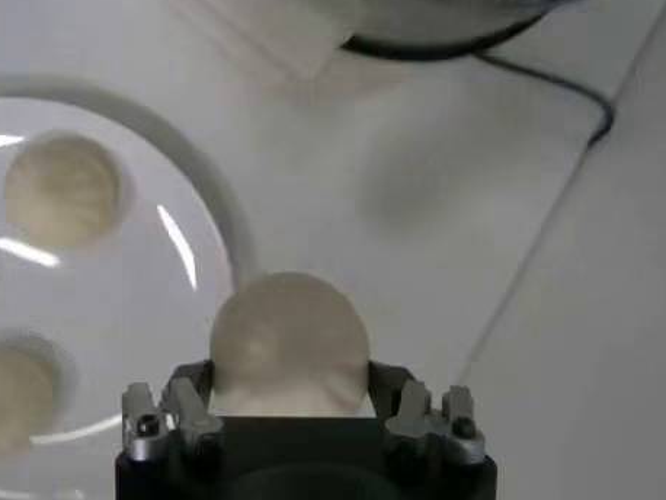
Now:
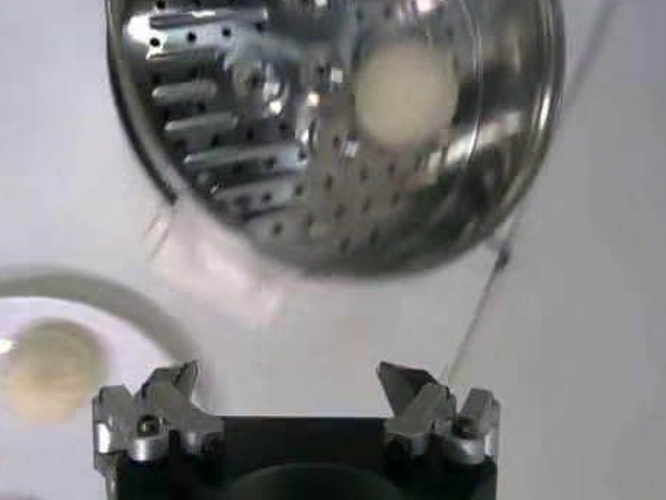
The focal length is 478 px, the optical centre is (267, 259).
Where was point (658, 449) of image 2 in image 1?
[625, 444]
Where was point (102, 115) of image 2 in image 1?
out of view
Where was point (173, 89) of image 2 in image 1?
out of view
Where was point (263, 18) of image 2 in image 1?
out of view
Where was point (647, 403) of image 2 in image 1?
[631, 394]
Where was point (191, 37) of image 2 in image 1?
out of view
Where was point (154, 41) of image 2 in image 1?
out of view
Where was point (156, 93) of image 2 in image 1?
out of view
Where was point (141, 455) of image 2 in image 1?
on the gripper
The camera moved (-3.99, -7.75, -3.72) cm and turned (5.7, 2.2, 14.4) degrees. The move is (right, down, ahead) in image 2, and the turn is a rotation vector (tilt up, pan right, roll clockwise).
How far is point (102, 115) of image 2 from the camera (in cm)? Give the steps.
In image 1: out of view, so can't triangulate
Estimated depth ≈ 44.0 cm
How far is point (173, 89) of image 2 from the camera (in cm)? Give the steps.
In image 1: out of view, so can't triangulate
Estimated depth ≈ 31.8 cm
